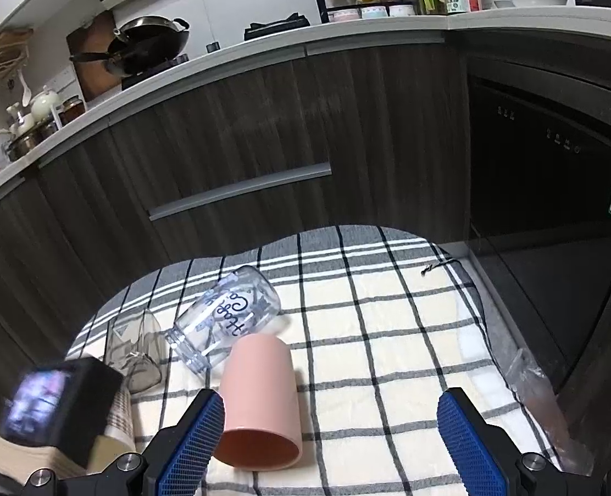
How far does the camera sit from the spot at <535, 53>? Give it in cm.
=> Depth: 41.9cm.
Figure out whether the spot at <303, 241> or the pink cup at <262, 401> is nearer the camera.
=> The pink cup at <262, 401> is in front.
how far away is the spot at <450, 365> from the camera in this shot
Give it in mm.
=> About 280mm from the camera.
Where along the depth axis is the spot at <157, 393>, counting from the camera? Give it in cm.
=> I'd say 33.5cm.
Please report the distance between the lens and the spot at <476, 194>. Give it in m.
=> Approximately 0.890m.
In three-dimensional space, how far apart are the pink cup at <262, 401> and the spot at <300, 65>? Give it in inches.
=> ~32.2in
